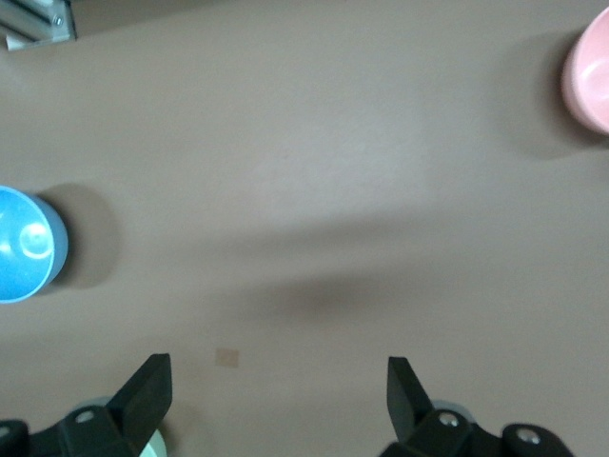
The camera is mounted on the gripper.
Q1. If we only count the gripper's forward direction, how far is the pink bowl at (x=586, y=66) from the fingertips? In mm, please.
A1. 238

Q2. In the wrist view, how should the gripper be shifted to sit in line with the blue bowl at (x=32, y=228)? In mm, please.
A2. left by 331 / up by 27

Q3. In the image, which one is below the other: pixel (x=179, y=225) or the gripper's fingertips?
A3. the gripper's fingertips

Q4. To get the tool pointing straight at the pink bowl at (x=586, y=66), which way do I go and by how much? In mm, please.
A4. right by 304 / up by 204

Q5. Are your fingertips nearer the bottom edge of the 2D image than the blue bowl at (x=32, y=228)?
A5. yes

